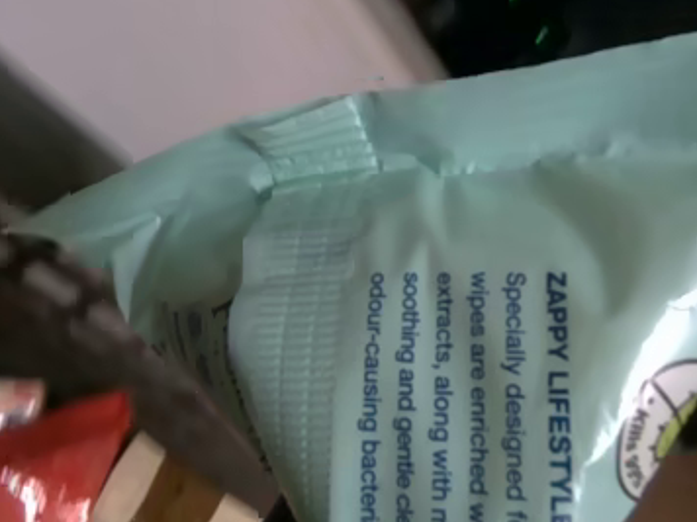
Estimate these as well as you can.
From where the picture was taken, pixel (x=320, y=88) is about 40.4 cm away.
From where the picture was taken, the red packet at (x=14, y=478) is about 29.1 cm away.
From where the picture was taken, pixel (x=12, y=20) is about 36.0 cm away.
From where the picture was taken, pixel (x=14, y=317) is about 30.9 cm away.
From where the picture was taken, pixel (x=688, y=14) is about 42.7 cm away.
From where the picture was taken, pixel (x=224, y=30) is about 37.1 cm away.
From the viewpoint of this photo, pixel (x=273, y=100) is 40.9 cm away.
